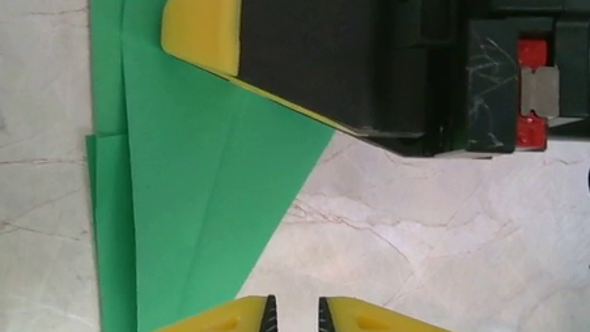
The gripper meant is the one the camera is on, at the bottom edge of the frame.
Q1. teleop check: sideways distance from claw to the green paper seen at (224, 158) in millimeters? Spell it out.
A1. Left by twenty-three millimetres.

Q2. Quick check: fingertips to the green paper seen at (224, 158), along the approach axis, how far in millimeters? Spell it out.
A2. Seventy-six millimetres.

